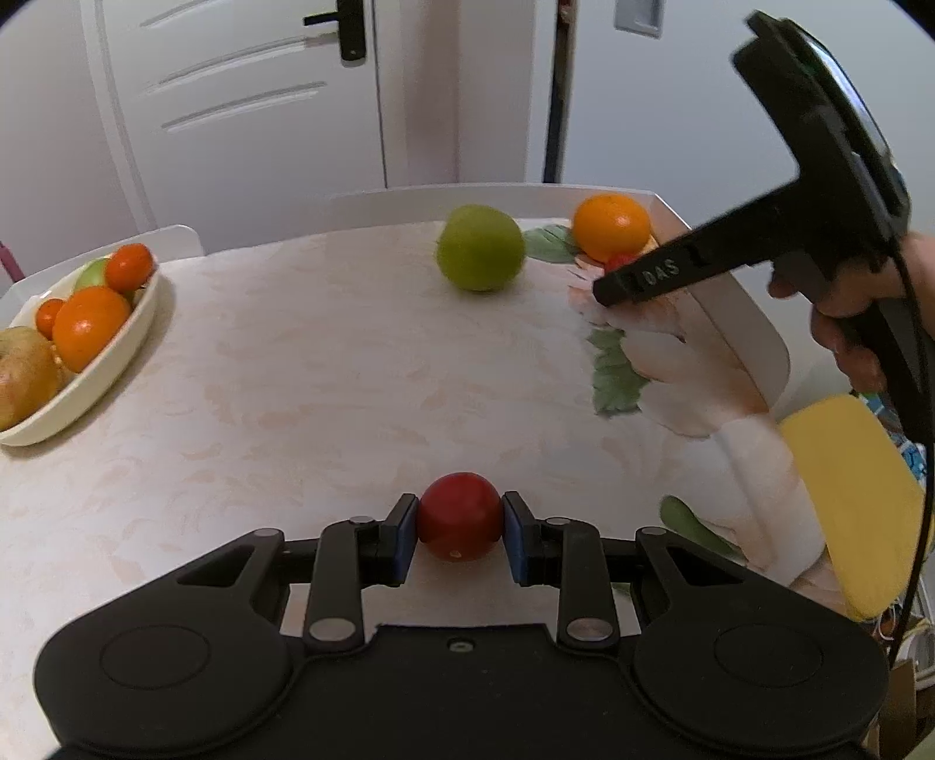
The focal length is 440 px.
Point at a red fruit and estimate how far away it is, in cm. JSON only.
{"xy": [459, 516], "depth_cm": 13.5}
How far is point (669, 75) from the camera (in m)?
0.277
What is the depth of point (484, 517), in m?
0.136
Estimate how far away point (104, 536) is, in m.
0.151
